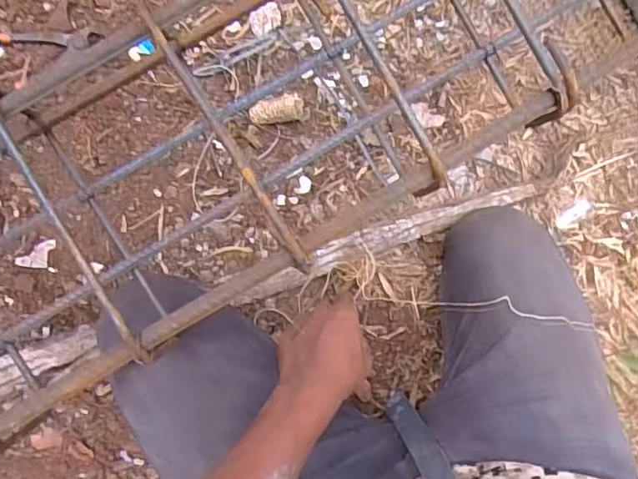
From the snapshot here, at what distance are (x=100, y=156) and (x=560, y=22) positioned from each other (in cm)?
63.4

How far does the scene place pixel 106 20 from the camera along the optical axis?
2.275 feet

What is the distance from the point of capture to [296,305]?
0.69 m

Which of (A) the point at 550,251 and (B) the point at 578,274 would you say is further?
(B) the point at 578,274

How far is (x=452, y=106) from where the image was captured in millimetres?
719

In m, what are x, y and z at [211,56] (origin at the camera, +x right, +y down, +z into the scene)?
(-0.138, -0.235, 0.700)

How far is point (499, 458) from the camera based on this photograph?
1.395ft

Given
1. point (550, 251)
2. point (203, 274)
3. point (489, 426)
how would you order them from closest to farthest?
point (489, 426) < point (550, 251) < point (203, 274)

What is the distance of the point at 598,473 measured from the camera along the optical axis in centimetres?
43.9

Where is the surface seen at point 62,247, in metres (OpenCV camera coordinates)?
(-0.317, 0.010, 0.681)

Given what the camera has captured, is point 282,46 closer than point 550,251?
No

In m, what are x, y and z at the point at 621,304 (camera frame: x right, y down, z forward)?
(0.405, 0.086, 0.717)

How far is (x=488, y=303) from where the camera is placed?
550 mm

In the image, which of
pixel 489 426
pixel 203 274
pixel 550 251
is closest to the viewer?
pixel 489 426

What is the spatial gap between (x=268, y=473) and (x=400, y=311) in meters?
0.36

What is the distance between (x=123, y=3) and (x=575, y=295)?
643mm

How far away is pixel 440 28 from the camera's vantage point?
0.73 m

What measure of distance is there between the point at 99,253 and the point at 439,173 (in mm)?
443

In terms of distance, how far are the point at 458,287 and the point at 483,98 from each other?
26.9 centimetres

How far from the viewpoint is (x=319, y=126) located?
0.71 metres

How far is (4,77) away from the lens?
685mm

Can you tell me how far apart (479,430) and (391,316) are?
24.4 cm
